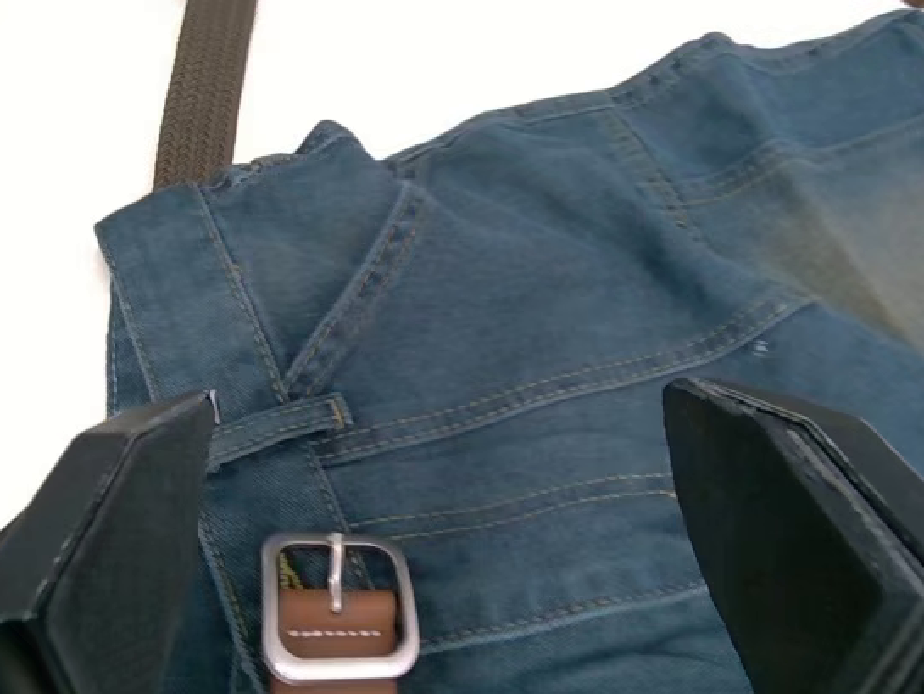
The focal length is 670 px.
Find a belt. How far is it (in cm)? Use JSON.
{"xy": [338, 657], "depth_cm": 14.6}
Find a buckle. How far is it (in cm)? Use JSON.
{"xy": [289, 667], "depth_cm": 14.2}
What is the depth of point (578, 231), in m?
0.250
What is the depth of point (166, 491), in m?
0.080
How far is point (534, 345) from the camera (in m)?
0.222
